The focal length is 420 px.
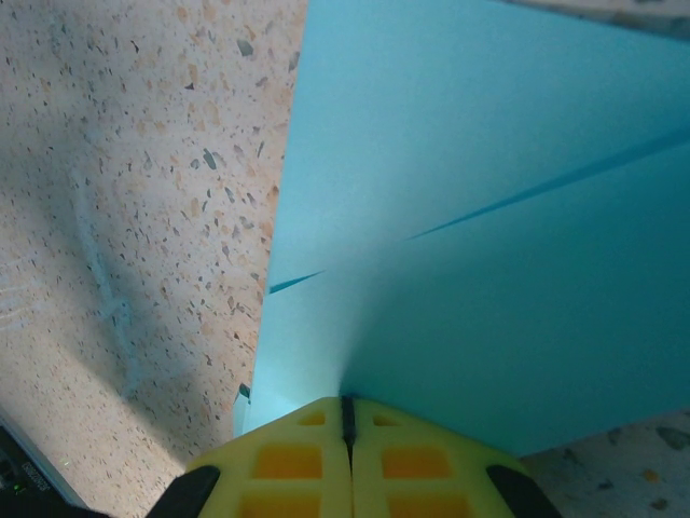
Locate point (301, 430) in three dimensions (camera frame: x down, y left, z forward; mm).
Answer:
(30, 8, 75)

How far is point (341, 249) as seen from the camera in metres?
0.08

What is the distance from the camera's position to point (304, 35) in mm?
71

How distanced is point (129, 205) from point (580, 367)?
0.12 meters

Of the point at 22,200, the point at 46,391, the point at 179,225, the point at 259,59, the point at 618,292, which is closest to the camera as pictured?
the point at 618,292

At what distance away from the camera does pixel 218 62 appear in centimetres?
8.5

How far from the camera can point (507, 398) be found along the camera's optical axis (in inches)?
2.70

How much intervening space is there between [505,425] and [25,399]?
36.2 centimetres

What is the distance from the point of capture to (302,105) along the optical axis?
7.6cm

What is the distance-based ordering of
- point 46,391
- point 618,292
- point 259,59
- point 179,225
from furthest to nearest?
1. point 46,391
2. point 179,225
3. point 259,59
4. point 618,292

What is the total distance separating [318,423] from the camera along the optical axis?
0.08 meters

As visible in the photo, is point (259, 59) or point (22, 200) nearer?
point (259, 59)

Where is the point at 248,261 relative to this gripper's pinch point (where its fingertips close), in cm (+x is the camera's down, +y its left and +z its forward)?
(-3.5, 2.4, 0.6)

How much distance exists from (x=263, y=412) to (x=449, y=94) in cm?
9.0

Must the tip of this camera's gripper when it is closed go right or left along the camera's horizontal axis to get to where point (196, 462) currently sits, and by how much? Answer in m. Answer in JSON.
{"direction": "left", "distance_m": 0.025}

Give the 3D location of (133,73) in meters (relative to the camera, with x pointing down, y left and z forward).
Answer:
(-0.047, 0.053, 0.104)

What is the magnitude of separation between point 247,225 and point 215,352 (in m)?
0.05

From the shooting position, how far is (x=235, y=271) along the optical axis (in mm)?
103

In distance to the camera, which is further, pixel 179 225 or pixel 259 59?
pixel 179 225

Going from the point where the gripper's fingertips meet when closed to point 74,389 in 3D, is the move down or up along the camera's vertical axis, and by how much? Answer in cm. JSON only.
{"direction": "down", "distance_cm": 3.2}

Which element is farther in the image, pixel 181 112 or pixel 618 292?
pixel 181 112

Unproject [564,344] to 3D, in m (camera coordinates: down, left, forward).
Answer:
(0.012, -0.032, 0.061)

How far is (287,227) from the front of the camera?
0.09m

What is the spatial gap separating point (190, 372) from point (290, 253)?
7.0 centimetres

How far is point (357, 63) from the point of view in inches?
2.64

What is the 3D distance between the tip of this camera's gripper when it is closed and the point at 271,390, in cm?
2.5
